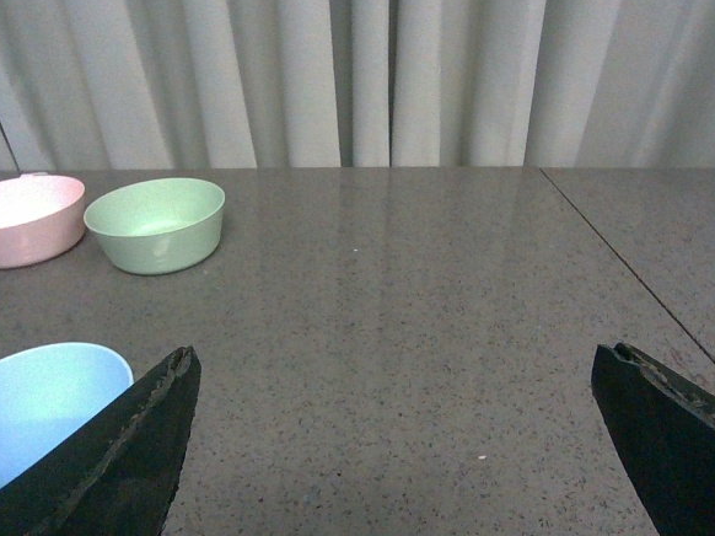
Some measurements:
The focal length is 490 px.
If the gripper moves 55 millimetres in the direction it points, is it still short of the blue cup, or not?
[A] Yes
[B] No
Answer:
A
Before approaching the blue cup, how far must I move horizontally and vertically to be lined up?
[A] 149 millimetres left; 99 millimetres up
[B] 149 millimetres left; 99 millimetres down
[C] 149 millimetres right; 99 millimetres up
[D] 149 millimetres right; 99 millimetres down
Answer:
B
